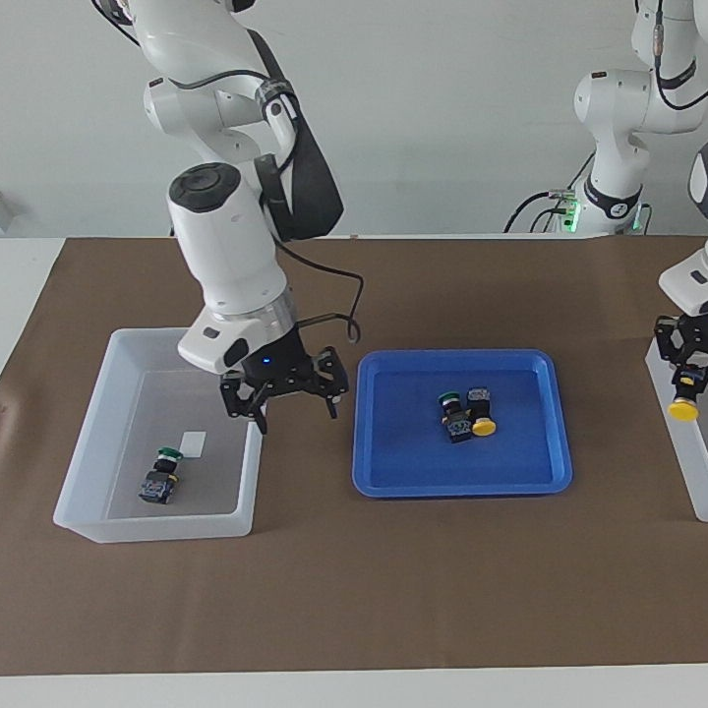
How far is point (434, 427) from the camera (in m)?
0.985
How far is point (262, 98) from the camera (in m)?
0.688
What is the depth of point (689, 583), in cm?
84.9
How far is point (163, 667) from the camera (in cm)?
77.4
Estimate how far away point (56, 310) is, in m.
1.110
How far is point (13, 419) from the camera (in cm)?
96.8
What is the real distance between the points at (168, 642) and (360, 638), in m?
0.250
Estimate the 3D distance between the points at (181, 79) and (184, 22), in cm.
7.2
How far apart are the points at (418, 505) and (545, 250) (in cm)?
60.6
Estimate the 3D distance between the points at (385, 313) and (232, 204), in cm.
58.1
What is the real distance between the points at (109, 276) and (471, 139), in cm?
108.4
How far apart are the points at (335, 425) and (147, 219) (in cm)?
136.7
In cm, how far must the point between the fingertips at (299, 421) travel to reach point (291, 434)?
18.7
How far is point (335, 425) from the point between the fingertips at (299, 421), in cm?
18.9
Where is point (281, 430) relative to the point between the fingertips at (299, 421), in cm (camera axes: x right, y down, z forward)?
-6.9, 3.4, 18.0
